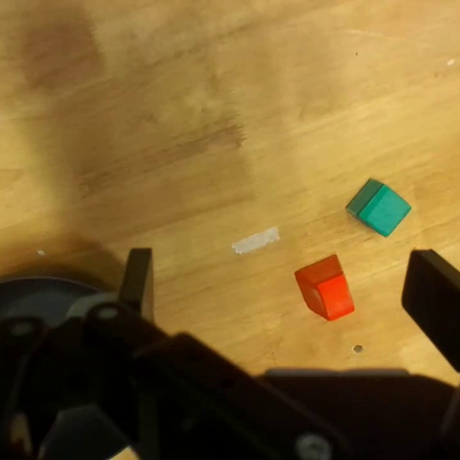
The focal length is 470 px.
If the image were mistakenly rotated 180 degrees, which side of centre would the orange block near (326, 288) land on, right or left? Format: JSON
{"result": "left"}

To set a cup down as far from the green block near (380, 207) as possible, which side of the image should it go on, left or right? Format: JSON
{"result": "left"}

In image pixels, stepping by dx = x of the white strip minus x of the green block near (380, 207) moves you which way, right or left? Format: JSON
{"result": "left"}

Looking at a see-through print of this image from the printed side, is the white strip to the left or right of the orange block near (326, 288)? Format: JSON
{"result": "left"}

